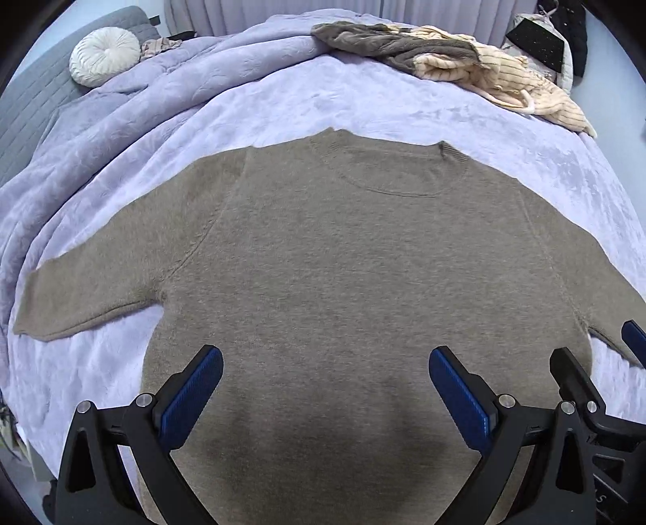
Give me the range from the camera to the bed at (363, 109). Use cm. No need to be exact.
29 cm
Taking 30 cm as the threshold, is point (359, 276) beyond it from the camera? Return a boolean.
false
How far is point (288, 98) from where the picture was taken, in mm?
304 mm
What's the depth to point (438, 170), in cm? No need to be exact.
24 cm
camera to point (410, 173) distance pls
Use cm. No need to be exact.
24 cm
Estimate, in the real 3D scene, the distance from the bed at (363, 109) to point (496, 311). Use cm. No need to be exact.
30 cm
